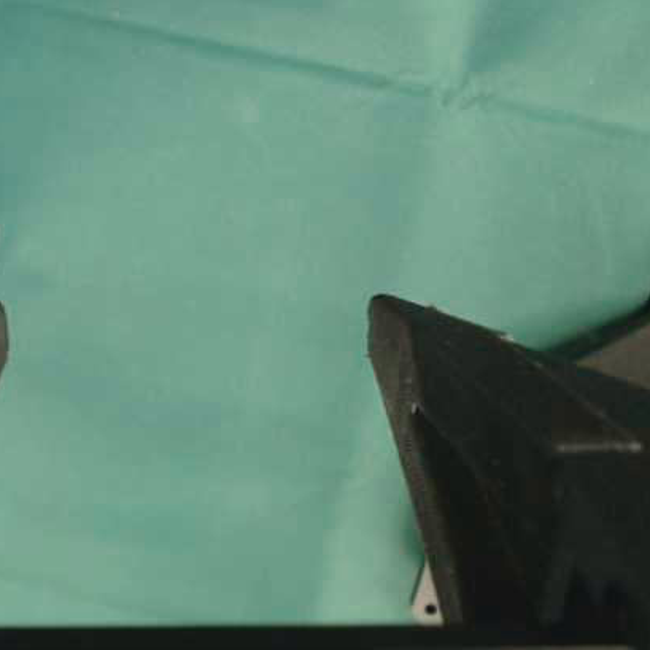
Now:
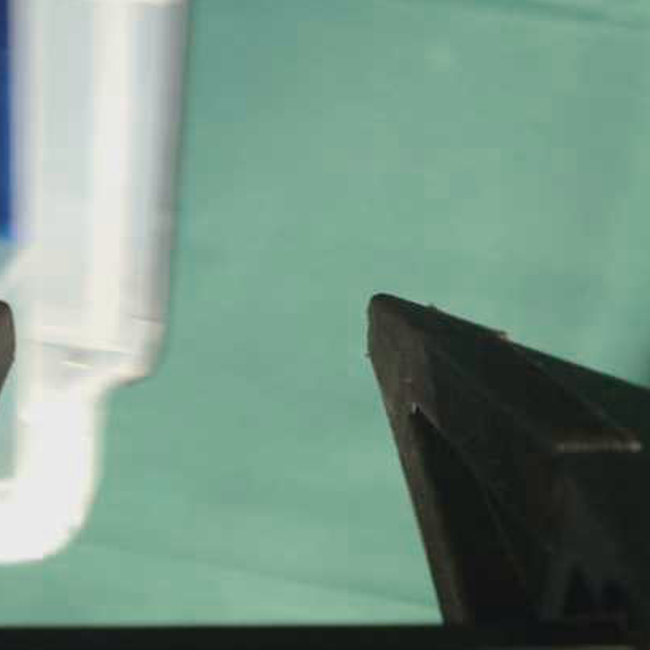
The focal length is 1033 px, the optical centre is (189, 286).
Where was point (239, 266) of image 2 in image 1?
[68, 294]
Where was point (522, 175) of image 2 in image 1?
[325, 227]
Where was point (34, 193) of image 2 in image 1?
out of view
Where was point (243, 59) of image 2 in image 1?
[77, 101]
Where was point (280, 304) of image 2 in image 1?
[105, 334]
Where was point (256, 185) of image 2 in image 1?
[86, 218]
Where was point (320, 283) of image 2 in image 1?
[142, 316]
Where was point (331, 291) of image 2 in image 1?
[152, 325]
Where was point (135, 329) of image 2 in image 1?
out of view
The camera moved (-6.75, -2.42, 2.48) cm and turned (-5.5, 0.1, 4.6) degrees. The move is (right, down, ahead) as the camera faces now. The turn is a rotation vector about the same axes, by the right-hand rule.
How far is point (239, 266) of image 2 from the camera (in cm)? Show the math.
Match in image 1: (68, 294)
Lens distortion: small
Corrected for the turn = (68, 294) rotated by (5.5, -0.1, -4.6) degrees = (63, 205)
Shift in x = 63 - 239 = -176 px
Pixels from centre = 63 - 189 = -126 px
Depth = (focal length × move right - pixels from centre × move ahead) / shift = (1033 × (-6.75) - (-126) × 2.48) / (-176) = (-6972.75 - (-312.48)) / (-176) = -6660.27 / (-176) = 37.8 cm
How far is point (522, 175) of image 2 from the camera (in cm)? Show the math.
Match in image 1: (325, 227)
Lens distortion: small
Corrected for the turn = (325, 227) rotated by (5.5, -0.1, -4.6) degrees = (315, 116)
Shift in x = 315 - 522 = -207 px
Pixels from centre = 315 - 189 = 126 px
Depth = (focal length × move right - pixels from centre × move ahead) / shift = (1033 × (-6.75) - 126 × 2.48) / (-207) = (-6972.75 - 312.48) / (-207) = -7285.23 / (-207) = 35.2 cm
